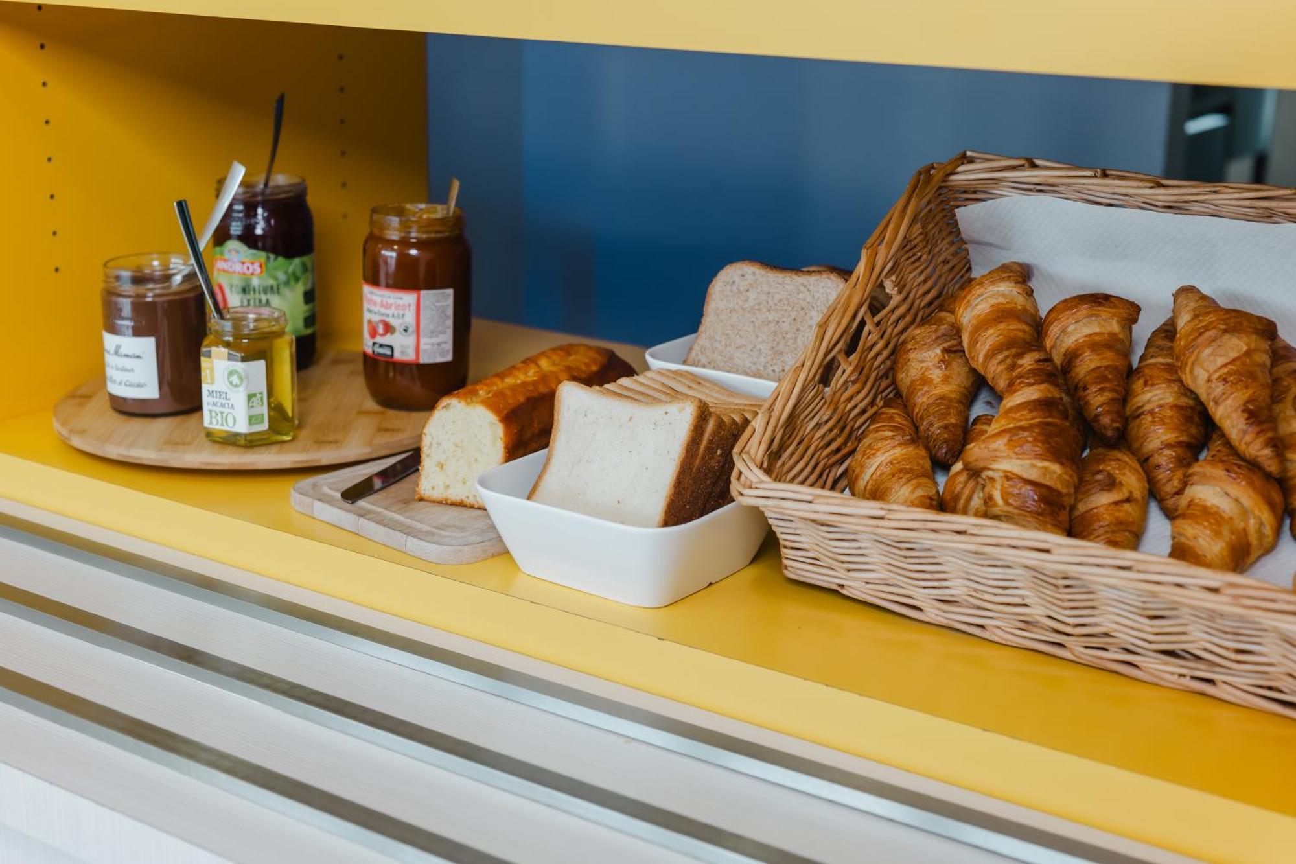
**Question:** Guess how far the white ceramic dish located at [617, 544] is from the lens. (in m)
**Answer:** Around 1.25 meters.

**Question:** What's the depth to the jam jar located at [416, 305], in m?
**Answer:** Around 1.56 meters.

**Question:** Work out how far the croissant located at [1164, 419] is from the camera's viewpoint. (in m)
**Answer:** Around 1.26 meters.

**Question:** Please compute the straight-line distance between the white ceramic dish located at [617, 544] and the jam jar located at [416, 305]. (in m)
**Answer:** Around 0.39 meters.

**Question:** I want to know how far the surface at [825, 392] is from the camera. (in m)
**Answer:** Around 1.33 meters.

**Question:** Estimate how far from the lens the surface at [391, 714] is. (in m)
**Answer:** Around 1.35 meters.

